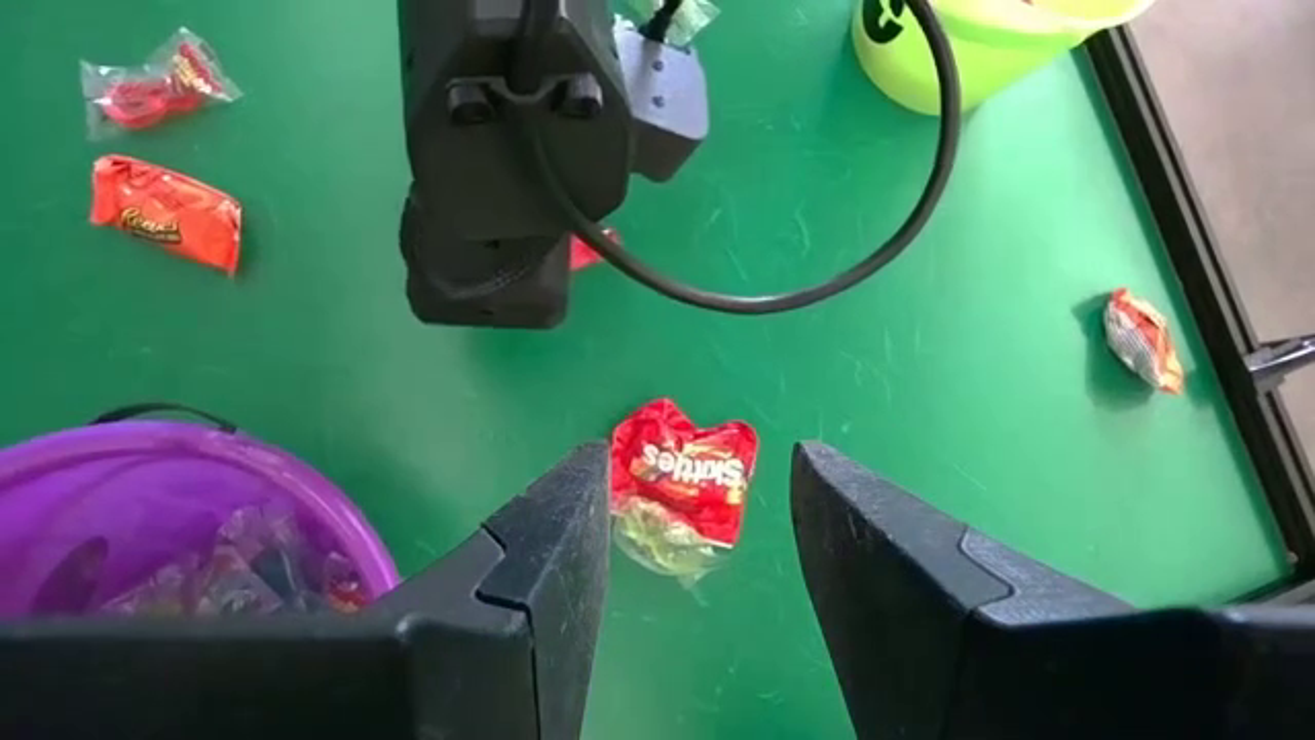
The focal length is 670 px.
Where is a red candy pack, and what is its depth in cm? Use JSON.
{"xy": [683, 465], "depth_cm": 35.7}
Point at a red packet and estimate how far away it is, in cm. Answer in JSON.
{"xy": [157, 204], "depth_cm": 33.0}
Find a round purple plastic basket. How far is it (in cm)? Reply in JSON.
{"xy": [126, 490], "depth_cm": 24.3}
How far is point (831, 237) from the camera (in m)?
0.413
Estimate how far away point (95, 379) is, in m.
0.324
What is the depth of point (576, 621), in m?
0.078
